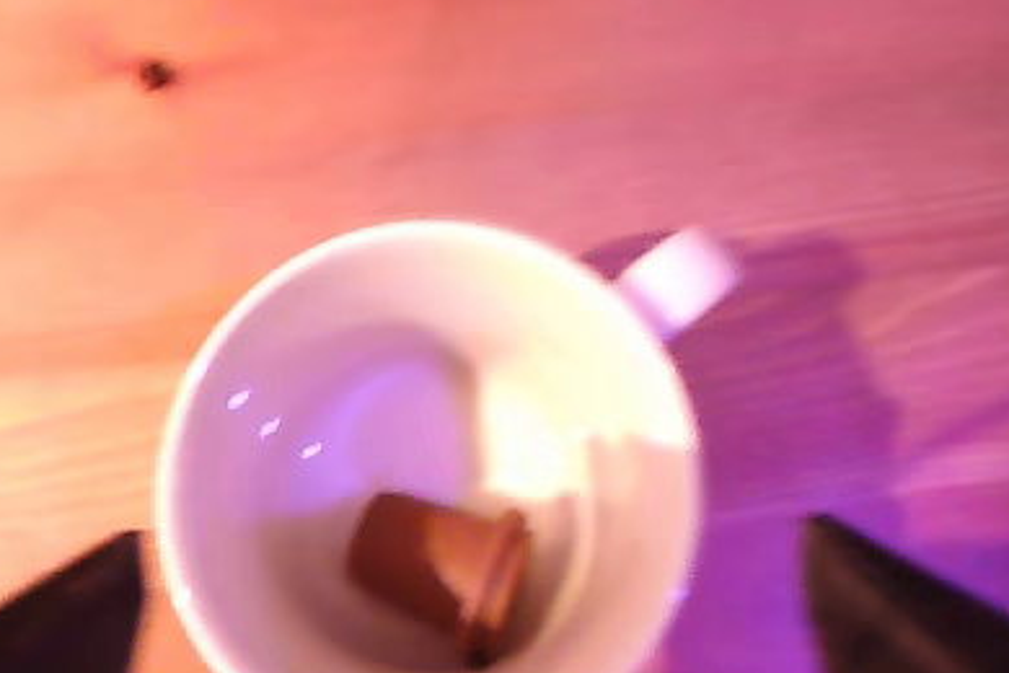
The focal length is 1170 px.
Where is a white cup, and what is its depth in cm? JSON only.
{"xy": [441, 361], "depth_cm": 25.1}
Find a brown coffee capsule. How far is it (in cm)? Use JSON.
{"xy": [446, 562], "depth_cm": 23.0}
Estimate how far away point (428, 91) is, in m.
0.279
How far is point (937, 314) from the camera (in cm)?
26.5
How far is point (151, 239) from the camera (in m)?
0.271
